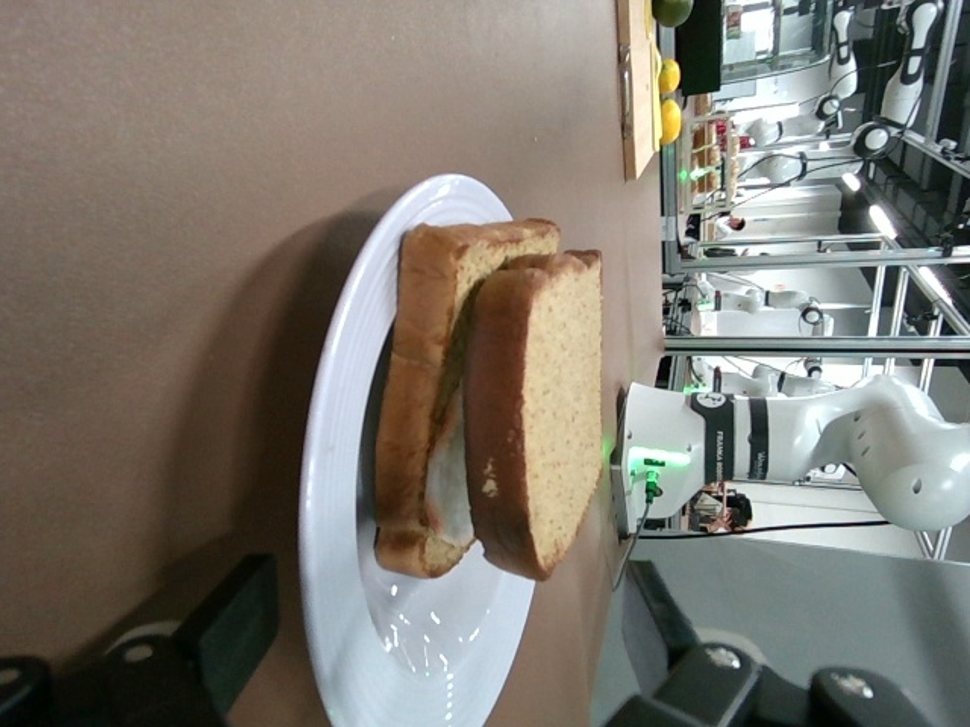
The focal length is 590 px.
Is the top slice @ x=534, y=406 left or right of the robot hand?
For the top slice @ x=534, y=406, it's right.
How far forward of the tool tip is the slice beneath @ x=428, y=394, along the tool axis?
Estimated 0.027m.
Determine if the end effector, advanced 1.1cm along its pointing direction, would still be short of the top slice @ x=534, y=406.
yes
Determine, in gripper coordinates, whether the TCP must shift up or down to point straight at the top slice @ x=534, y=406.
For pointing at the top slice @ x=534, y=406, the required vertical shift in the gripper frame is up.
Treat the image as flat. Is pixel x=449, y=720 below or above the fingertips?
Pixel x=449, y=720 appears below the fingertips in the image.
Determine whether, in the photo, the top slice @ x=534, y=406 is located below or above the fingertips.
The top slice @ x=534, y=406 appears above the fingertips in the photo.
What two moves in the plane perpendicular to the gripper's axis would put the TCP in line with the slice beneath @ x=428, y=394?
It's 0.009m to the left and 0.052m up in the gripper's frame.
